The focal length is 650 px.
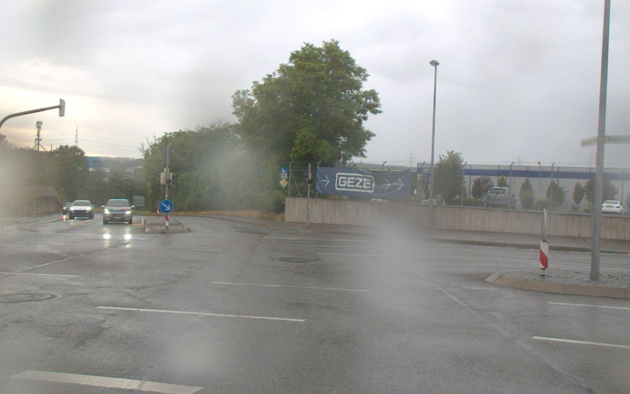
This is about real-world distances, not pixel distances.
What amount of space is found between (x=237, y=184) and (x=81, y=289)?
174 ft

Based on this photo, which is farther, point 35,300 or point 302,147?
point 302,147

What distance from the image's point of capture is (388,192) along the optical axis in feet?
113

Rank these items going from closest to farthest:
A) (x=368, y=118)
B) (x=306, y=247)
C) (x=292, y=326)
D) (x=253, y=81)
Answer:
(x=292, y=326)
(x=306, y=247)
(x=368, y=118)
(x=253, y=81)

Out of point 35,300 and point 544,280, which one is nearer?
point 35,300

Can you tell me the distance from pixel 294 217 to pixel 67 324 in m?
31.9

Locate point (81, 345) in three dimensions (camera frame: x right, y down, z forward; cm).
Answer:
(-247, 148, 691)

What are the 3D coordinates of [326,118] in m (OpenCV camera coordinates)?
(0.77, -4.87, 42.21)

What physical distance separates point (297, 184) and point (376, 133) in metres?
5.98

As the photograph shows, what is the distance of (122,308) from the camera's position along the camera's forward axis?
9.22 metres

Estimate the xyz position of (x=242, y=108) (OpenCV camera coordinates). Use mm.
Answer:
(-5748, -6730, 51538)

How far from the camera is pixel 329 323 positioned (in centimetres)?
805

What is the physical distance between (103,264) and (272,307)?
24.2 ft

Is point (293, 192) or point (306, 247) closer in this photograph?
point (306, 247)

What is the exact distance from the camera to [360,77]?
144 ft

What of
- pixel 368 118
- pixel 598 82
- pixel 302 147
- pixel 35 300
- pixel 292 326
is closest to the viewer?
pixel 292 326

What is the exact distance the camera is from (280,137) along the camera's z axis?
4467 centimetres

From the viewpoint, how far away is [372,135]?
41614 millimetres

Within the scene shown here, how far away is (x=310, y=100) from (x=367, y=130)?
4.11 meters

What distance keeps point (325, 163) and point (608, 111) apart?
30.7m

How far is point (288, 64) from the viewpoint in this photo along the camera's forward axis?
4698cm

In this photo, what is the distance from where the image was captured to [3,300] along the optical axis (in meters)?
9.96

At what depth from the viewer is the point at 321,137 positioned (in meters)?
43.8
